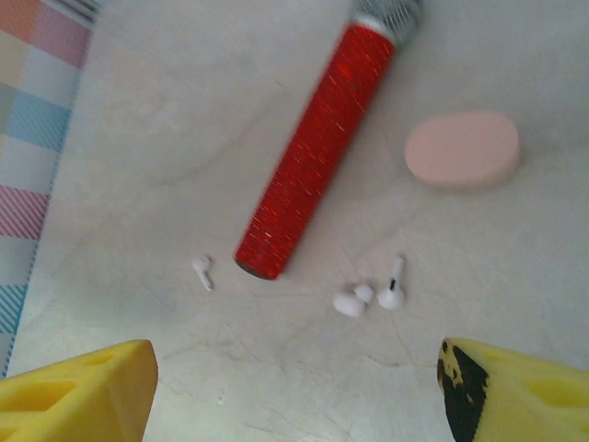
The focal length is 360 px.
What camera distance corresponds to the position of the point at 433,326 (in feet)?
0.70

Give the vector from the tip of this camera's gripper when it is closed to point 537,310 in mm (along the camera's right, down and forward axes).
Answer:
(125, 10, 90)

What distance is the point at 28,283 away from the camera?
672mm

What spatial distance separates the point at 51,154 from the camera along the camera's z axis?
2.263 ft

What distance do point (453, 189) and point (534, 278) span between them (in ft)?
0.21

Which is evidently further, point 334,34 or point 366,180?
point 334,34

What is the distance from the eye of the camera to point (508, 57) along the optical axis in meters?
0.22

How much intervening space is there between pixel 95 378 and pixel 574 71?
0.834 feet

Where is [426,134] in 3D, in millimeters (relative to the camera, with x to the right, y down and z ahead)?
(80, -51, 211)

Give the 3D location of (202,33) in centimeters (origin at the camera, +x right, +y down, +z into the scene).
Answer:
(-10.7, -22.8, 43.5)

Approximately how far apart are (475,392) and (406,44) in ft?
0.82

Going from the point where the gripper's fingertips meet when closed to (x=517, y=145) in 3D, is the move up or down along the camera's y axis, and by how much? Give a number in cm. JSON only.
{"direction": "up", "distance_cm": 7.4}

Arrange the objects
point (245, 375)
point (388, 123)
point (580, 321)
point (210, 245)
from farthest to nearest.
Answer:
point (210, 245), point (245, 375), point (388, 123), point (580, 321)

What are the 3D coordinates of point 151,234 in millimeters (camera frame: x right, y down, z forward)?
(-160, 14, 416)

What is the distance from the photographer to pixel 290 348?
0.27 metres

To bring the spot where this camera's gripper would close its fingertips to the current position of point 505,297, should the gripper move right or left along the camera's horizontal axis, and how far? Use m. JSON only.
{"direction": "right", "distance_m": 0.114}

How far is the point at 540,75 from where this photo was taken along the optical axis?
203 mm

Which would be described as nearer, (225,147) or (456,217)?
(456,217)

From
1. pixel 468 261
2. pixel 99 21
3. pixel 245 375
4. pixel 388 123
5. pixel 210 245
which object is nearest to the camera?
pixel 468 261

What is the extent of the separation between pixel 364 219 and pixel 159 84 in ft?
1.19

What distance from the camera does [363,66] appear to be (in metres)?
0.24

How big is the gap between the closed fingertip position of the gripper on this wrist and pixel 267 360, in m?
0.20

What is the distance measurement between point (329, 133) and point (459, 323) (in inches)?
5.63

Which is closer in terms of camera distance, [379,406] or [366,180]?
[379,406]

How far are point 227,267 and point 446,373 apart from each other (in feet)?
0.84

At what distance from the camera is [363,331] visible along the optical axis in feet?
0.78

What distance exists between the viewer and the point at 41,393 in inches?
2.78
